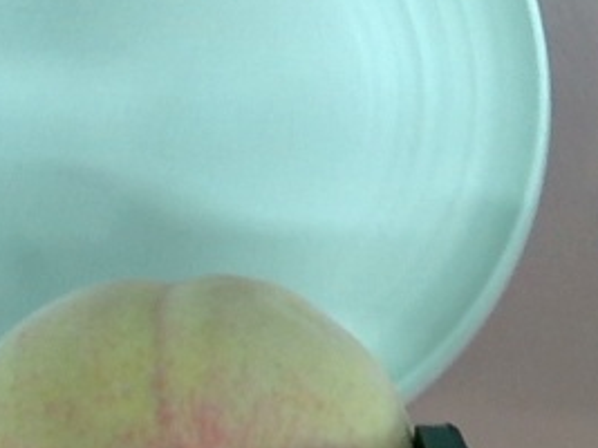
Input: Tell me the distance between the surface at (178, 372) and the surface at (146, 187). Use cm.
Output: Approx. 14.4 cm.
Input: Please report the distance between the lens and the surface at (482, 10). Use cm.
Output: Approx. 24.9 cm.
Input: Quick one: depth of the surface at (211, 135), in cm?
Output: Approx. 26.4 cm.
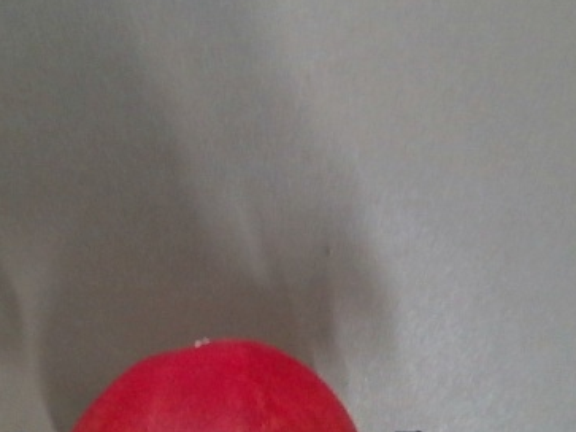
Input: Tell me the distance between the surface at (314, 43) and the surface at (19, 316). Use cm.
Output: Approx. 11.5 cm.
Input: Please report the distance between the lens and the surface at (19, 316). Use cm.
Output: Approx. 17.4 cm.
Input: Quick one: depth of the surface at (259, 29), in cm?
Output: Approx. 17.0 cm.
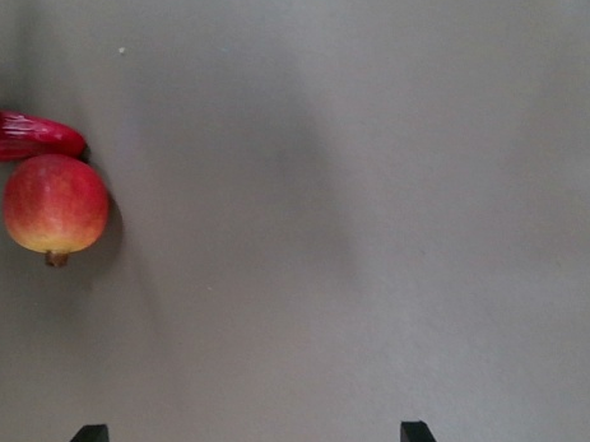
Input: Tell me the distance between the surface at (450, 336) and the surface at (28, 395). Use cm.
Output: Approx. 36.2 cm.
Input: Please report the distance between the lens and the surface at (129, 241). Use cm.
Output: Approx. 41.6 cm.
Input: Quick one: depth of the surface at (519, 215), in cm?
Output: Approx. 38.2 cm.
